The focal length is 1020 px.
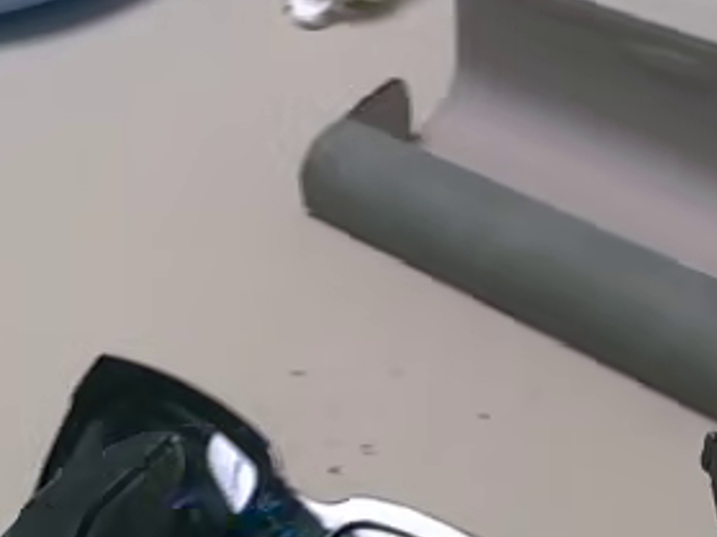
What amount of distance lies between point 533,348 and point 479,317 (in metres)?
0.018

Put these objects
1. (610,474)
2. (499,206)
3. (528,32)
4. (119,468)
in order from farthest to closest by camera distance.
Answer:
(528,32) → (499,206) → (610,474) → (119,468)

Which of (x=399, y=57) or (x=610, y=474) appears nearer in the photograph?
(x=610, y=474)

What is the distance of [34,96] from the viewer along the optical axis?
36.4 centimetres

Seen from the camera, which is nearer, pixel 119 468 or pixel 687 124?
pixel 119 468

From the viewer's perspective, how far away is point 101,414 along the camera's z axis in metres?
0.242

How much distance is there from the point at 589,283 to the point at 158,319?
0.383 feet

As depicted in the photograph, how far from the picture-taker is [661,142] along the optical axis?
325 mm

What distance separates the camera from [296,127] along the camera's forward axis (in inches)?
13.90

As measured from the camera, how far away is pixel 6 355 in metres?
0.267

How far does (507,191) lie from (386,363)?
61 millimetres

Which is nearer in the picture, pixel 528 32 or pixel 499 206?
pixel 499 206

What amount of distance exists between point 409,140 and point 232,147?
0.059 m

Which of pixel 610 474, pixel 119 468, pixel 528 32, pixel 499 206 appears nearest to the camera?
pixel 119 468

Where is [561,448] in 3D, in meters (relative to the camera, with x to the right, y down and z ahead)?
(0.050, 0.045, 0.249)

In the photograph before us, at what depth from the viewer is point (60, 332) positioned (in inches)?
10.79

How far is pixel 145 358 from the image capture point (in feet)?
0.877

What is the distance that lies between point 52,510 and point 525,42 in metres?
0.275

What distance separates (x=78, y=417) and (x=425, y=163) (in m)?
0.123

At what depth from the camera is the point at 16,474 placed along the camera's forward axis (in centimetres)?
23.7

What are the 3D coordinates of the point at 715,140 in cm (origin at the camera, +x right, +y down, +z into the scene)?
(10.8, -3.8, 31.4)

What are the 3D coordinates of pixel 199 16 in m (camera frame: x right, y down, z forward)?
(-0.063, -0.098, 0.410)

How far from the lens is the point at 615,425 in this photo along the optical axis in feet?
0.835
